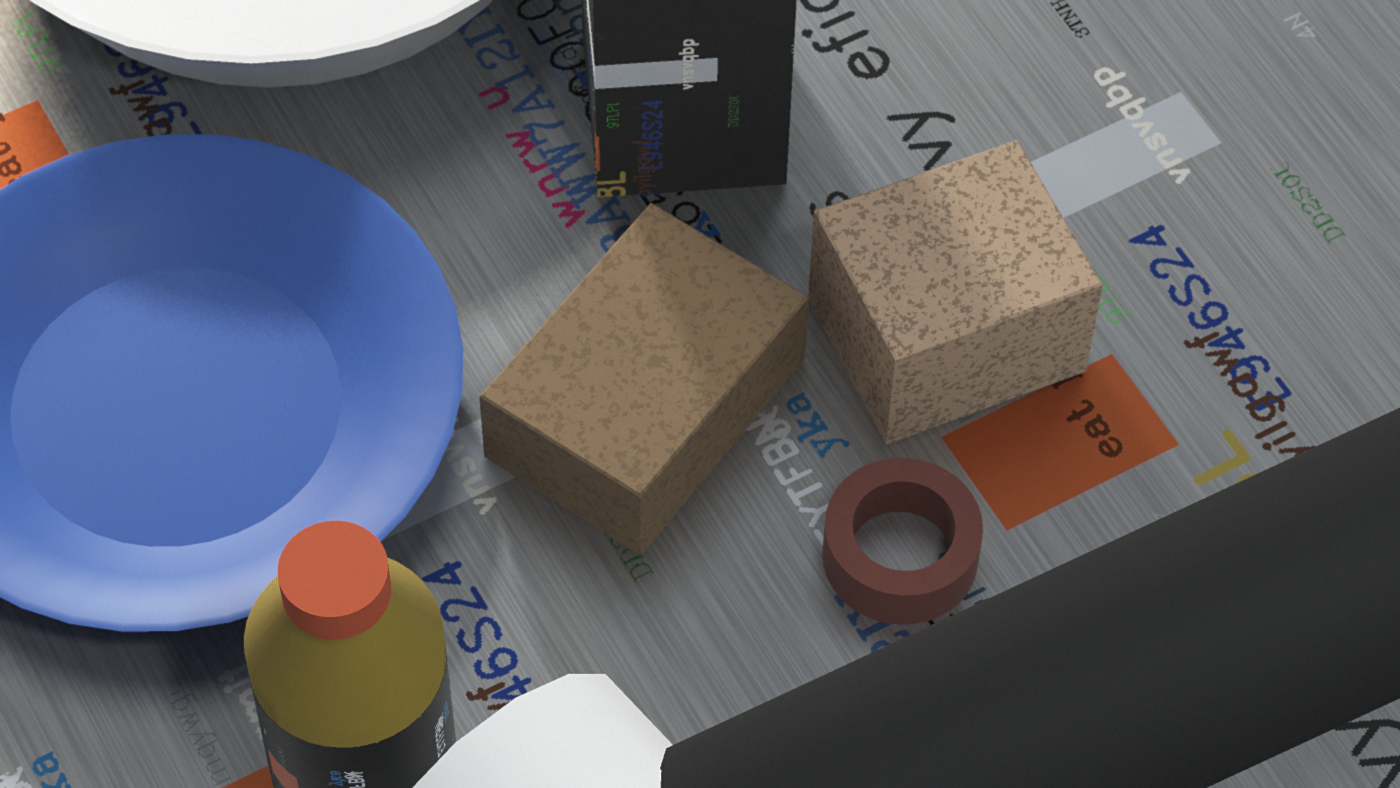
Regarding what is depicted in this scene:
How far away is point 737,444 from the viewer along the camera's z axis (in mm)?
1120

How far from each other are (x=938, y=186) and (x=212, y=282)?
241 mm

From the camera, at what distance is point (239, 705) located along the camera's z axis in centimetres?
106.8

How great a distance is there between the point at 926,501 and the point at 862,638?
49 millimetres

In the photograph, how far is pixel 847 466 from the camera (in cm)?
111.6

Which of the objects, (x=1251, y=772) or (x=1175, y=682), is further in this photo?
(x=1251, y=772)

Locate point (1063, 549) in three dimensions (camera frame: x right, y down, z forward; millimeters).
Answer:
(115, 49, 1100)

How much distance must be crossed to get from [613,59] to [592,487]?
13.7 cm

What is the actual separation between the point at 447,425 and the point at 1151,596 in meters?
0.437

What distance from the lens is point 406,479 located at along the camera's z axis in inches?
42.82

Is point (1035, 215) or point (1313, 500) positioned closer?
point (1313, 500)

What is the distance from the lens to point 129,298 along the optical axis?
3.746 ft

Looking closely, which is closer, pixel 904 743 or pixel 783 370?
pixel 904 743

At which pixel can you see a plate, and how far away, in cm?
[206,374], 112.7 cm

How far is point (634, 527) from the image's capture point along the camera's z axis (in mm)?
1084

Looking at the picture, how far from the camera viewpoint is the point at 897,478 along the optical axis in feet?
3.581

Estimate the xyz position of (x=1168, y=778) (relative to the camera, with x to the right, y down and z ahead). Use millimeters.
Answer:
(94, 77, 697)

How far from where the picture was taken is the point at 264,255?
3.764 ft
